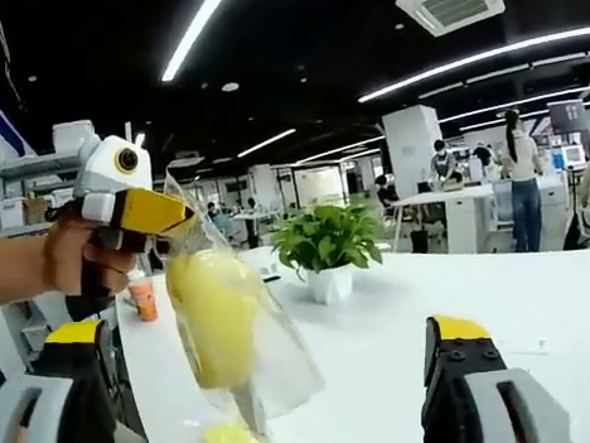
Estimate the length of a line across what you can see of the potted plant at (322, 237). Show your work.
Actual size ≈ 25.1 cm
Opposite edges: (297, 212), (353, 268)
Size in the image = sqrt((353 - 297)^2 + (268 - 212)^2) = 79 px
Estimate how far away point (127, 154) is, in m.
0.231
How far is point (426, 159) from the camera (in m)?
4.472
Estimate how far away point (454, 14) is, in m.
1.371
